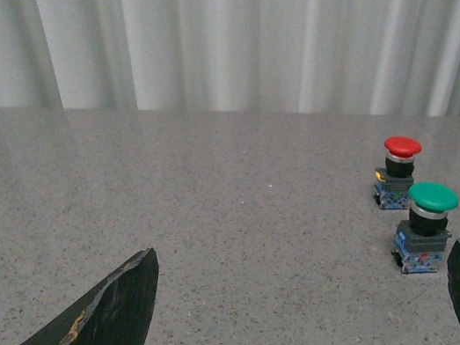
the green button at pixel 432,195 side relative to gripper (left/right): Right
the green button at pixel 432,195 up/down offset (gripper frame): Down by 8.1cm
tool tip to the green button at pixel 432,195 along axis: 15.6cm
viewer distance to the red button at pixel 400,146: 36.1cm
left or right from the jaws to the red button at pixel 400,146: Right
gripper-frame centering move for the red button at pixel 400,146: Right by 13.1cm, down by 8.1cm
